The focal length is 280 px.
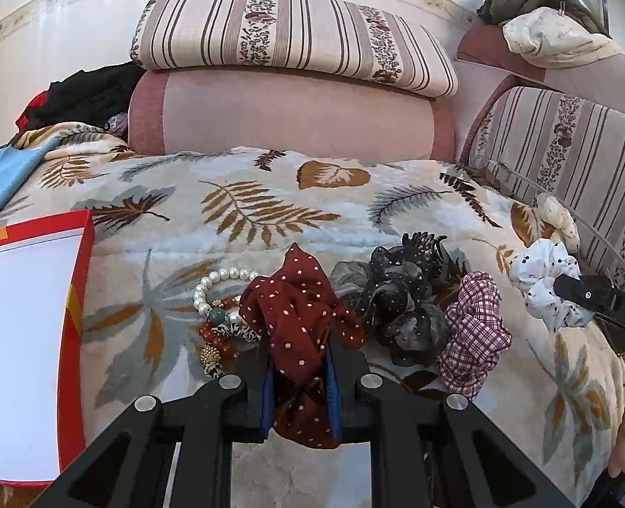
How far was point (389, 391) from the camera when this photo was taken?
7.1cm

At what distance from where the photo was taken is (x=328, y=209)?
13.56 inches

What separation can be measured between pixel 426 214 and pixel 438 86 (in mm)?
374

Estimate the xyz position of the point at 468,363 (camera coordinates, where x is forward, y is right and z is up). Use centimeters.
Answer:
(14.3, 9.6, -6.7)

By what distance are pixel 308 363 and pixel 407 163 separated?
0.599 metres

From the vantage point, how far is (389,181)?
18.57 inches

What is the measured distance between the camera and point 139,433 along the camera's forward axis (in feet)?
0.159

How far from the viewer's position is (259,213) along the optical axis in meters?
0.316

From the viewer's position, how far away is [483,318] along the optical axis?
0.466 ft

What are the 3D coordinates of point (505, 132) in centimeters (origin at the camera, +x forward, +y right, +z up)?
(52.8, 48.6, 30.2)

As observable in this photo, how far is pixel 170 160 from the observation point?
418 mm

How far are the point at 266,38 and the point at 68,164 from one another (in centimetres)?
44.0

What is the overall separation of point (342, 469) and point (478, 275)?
0.493ft

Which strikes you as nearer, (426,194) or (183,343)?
(183,343)

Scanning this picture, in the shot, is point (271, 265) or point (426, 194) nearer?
point (271, 265)

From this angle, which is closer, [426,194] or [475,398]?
[475,398]

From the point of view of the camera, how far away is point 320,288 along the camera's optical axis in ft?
0.425

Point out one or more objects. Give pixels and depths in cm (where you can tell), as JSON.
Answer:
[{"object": "pink plaid scrunchie", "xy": [474, 333], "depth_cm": 13.6}, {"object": "pearl bracelet", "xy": [217, 287]}, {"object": "leaf-print blanket", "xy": [258, 205], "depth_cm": 33.1}, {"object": "open red box", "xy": [75, 314], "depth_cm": 14.2}, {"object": "dark red polka-dot scrunchie", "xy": [303, 319], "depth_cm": 10.6}]
